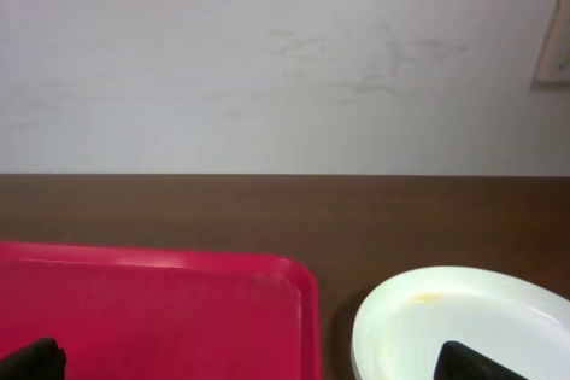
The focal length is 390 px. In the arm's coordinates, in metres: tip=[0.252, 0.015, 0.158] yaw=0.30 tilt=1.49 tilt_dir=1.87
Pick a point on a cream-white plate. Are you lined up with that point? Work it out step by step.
Cream-white plate: at (474, 307)
Where the gripper would land if it went straight down: below the image
Offset right in the image ≈ 0.187 m
Offset up in the image ≈ 0.186 m
Image right, in the arm's axes = (cos(yaw), sin(yaw)) = (cos(0.30), sin(0.30)) = (0.955, 0.296)
Image up, in the arm's axes = (-sin(yaw), cos(yaw)) = (-0.296, 0.955)
Move = offset right × image right + offset up × image up = 0.187 × (0.955, 0.296) + 0.186 × (-0.296, 0.955) = (0.124, 0.233) m
Goal = tip + move = (0.252, 0.015) + (0.124, 0.233) = (0.376, 0.248) m
Length of the move = √(0.124² + 0.233²) = 0.264 m
Lined up (within 0.02 m)? 0.264 ≥ 0.02, so no
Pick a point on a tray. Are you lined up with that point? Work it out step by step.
Tray: at (182, 326)
Where the gripper would land if it went straight down: below the image
Offset right in the image ≈ -0.062 m
Offset up in the image ≈ 0.181 m
Image right, in the arm's axes = (cos(yaw), sin(yaw)) = (cos(0.30), sin(0.30)) = (0.955, 0.296)
Image up, in the arm's axes = (-sin(yaw), cos(yaw)) = (-0.296, 0.955)
Move = offset right × image right + offset up × image up = -0.062 × (0.955, 0.296) + 0.181 × (-0.296, 0.955) = (-0.113, 0.155) m
Goal = tip + move = (0.252, 0.015) + (-0.113, 0.155) = (0.139, 0.170) m
Length of the move = √((-0.113)² + 0.155²) = 0.192 m
Lined up (within 0.02 m)? 0.192 ≥ 0.02, so no
